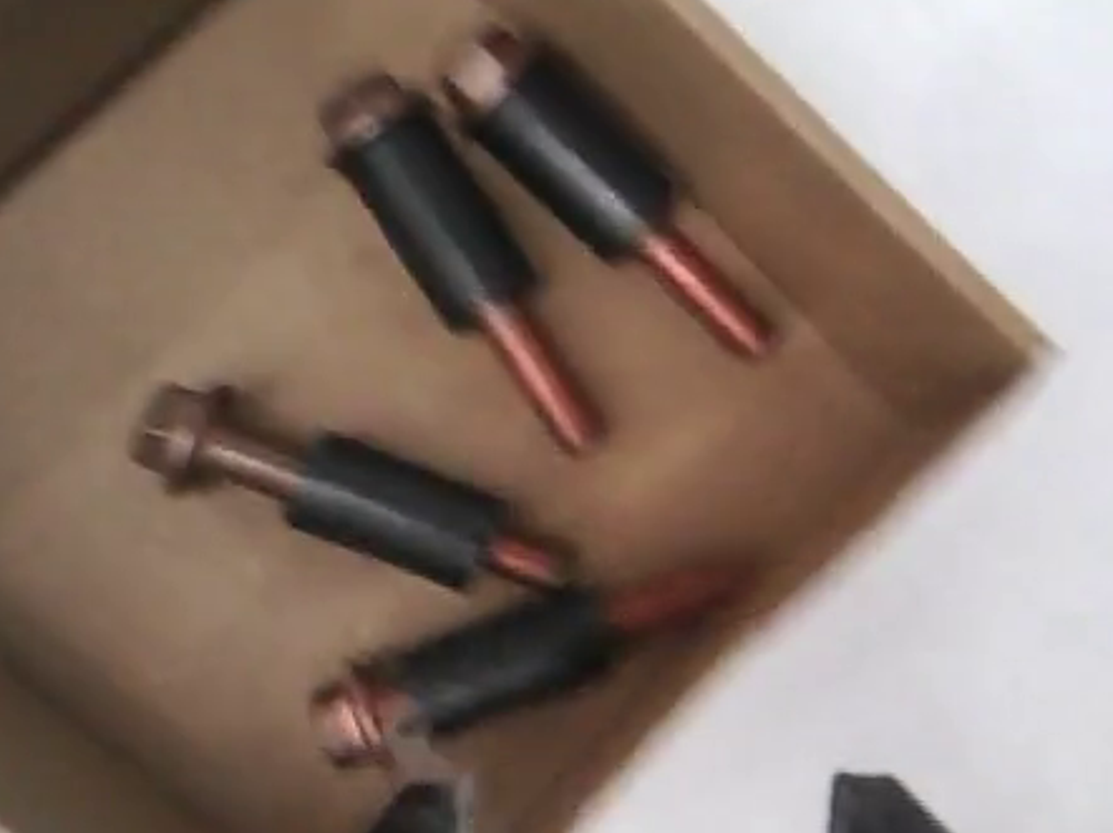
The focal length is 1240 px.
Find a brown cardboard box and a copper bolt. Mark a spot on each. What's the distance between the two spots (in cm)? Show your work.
Brown cardboard box: at (89, 205), depth ≈ 20.8 cm
Copper bolt: at (509, 325), depth ≈ 20.8 cm
Offset across the image ≈ 7.2 cm
Depth offset = 20.8 - 20.8 = 0.0 cm
Distance = sqrt(offset across the image^2 + depth offset^2) = sqrt(7.2^2 + 0.0^2) = 7.2 cm
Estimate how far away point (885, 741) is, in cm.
23.2
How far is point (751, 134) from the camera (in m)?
0.18
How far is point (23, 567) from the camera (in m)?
0.21
